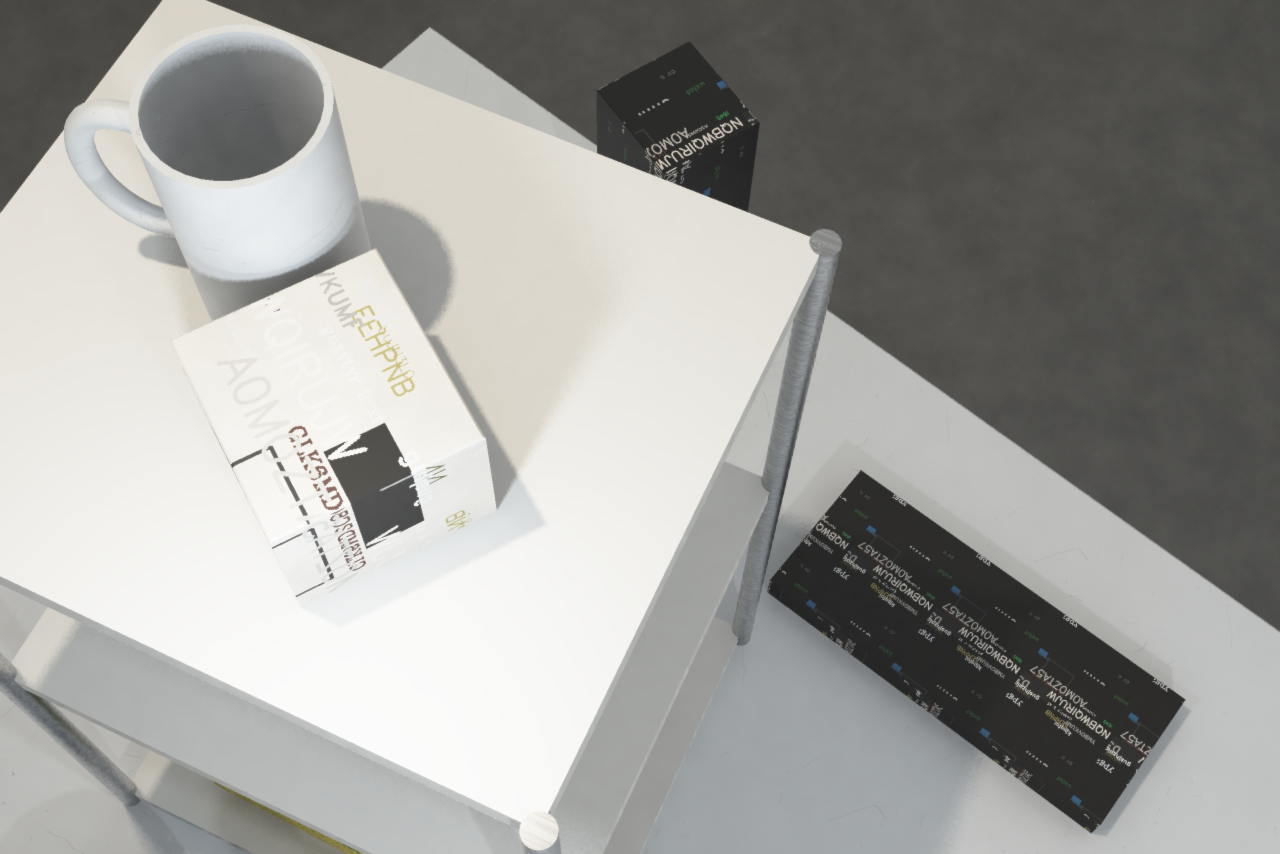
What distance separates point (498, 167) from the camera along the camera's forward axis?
2.145ft

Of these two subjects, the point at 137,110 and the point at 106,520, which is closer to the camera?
the point at 137,110

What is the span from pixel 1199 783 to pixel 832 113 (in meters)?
1.164

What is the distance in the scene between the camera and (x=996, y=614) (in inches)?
40.89

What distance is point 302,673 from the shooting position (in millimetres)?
561

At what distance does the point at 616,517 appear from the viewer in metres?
0.588

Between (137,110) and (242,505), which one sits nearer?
(137,110)

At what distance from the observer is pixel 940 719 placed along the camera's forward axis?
102.8 cm

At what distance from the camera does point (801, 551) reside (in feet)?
3.462

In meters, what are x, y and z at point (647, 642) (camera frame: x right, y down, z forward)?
(0.004, 0.104, 0.802)

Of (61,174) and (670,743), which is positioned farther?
(670,743)

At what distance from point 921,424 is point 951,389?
739mm

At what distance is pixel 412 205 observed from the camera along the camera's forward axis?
64.5cm

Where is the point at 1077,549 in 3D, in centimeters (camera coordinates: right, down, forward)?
(28.6, 8.0, 108.4)

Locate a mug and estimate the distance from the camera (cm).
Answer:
(233, 133), 59.1 cm

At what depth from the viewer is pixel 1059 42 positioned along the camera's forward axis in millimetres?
2063

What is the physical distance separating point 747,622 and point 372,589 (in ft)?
1.539

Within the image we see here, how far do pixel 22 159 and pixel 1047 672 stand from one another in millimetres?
1435
